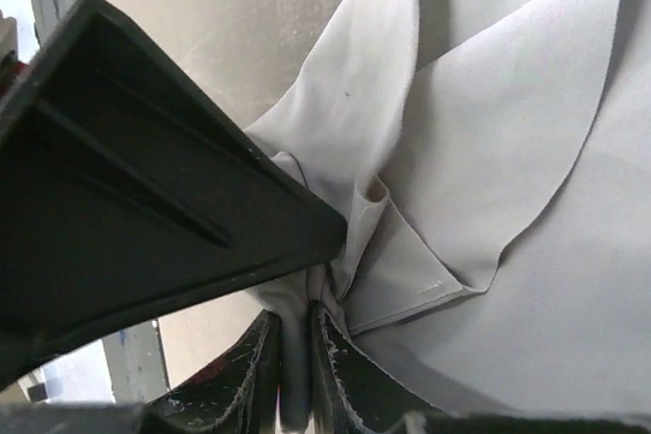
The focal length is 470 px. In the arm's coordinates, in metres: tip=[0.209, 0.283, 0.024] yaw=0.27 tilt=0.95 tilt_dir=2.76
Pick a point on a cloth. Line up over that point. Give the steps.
Cloth: pixel (491, 122)
Spot straight below the gripper: (326, 302)
Gap right in the image ~ 0.051 m
Gap up in the image ~ 0.063 m
Image right, in the arm's axes = (cos(yaw), sin(yaw)) = (cos(0.27), sin(0.27)) = (0.964, 0.267)
Image up, in the arm's axes = (-sin(yaw), cos(yaw)) = (-0.267, 0.964)
Move = gap right * image right + gap up * image up = 0.051 * (0.964, 0.267) + 0.063 * (-0.267, 0.964) = (0.032, 0.074) m
Goal = tip + move = (0.209, 0.283) + (0.032, 0.074) = (0.241, 0.357) m
Length of the move = sqrt(0.032**2 + 0.074**2) = 0.081 m
Lined up before the move (within 0.02 m)? 0.081 >= 0.02, so no
